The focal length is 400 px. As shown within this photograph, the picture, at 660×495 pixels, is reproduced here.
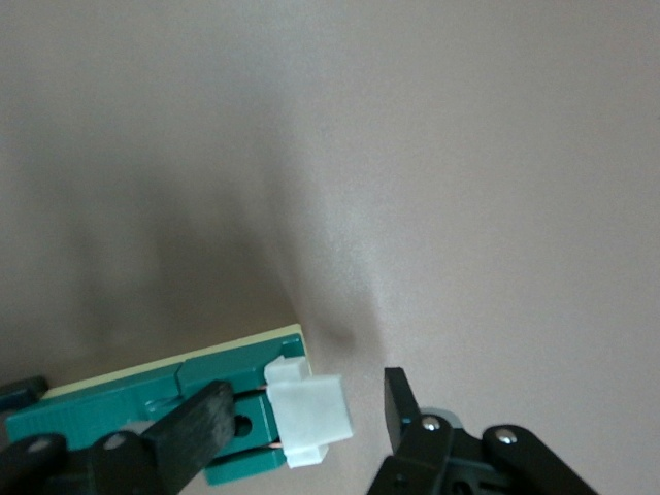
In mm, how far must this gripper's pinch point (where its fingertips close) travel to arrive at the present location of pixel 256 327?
46

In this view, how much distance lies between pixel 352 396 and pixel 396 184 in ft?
0.362

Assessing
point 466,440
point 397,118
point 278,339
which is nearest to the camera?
point 466,440

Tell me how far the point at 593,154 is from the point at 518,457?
0.185 m

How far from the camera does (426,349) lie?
0.207m

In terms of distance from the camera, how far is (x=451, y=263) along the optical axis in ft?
0.680

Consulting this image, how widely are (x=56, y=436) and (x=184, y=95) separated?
0.148 metres

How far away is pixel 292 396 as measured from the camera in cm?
14.5

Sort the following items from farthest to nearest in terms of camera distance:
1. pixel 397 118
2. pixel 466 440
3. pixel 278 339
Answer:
pixel 397 118, pixel 278 339, pixel 466 440

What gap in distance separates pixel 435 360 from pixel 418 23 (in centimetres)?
17.3

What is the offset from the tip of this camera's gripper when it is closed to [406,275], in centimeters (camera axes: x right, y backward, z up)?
(4.9, -4.1, 4.6)

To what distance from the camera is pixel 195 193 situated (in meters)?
0.190

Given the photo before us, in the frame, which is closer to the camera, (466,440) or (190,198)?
(466,440)

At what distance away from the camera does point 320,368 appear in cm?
20.0

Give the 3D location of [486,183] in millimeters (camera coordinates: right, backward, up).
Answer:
(80, -208, 35)

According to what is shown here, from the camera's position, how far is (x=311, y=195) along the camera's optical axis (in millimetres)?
197

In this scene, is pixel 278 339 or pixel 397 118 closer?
pixel 278 339

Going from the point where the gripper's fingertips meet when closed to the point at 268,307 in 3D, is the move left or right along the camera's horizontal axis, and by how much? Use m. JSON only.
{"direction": "left", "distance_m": 0.021}

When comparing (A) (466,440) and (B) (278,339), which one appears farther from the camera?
(B) (278,339)

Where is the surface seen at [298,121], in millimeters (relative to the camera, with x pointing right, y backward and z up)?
(-17, -195, 63)

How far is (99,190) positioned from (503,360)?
0.722 ft

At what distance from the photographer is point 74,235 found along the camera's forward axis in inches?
7.23

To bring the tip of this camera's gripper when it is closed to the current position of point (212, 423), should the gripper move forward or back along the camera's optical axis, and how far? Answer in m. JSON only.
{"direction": "back", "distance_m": 0.031}

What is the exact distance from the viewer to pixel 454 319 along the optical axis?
0.208 meters

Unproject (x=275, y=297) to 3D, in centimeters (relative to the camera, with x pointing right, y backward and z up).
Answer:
(-2.8, -19.6, -2.4)

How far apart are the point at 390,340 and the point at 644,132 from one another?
0.182 metres

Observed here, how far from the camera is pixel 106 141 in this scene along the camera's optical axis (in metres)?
0.184
